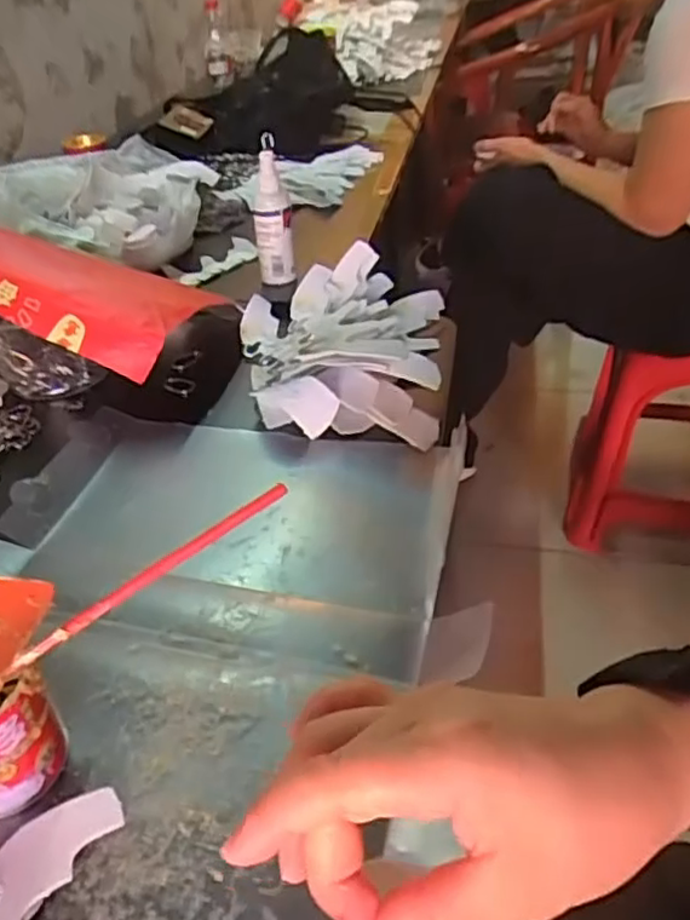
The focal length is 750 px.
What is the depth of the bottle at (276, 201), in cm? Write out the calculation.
Edges: (264, 132), (277, 287)
Actual size ≈ 16.0 cm
Size in pixels = √((277 − 264)² + (287 − 132)²) = 156 px
Distance from the camera = focal length × actual size / size in pixels = 750 × 16.0 / 156 = 76.9 cm
